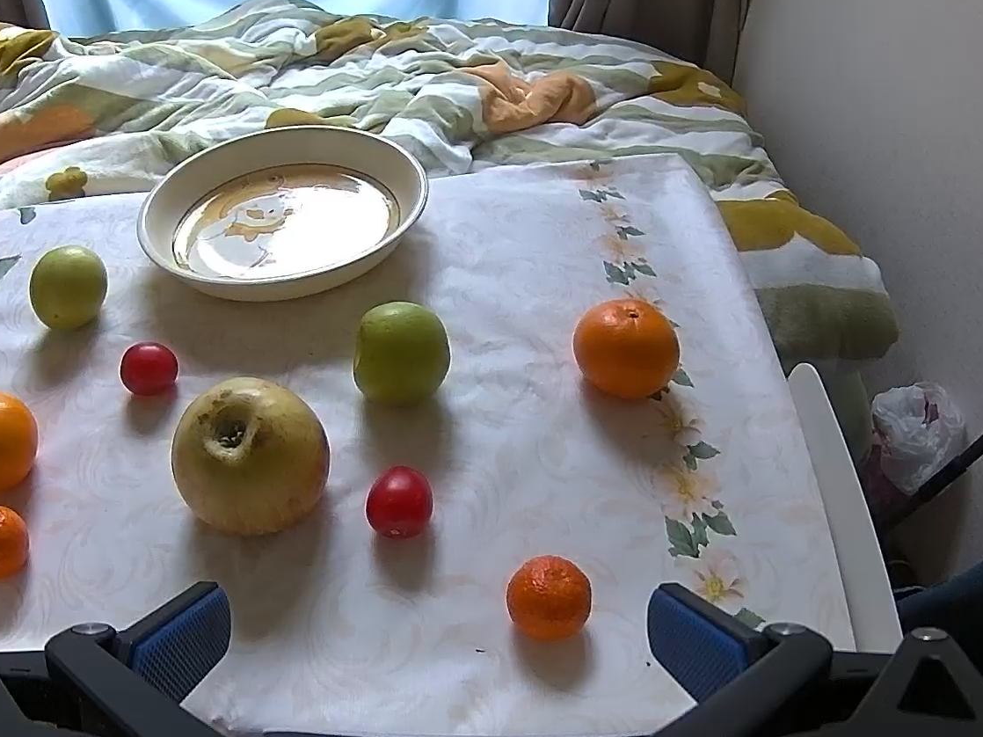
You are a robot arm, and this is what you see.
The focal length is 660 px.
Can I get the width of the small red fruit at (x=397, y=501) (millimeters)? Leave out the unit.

29

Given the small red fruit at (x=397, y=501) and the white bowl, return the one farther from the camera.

white bowl

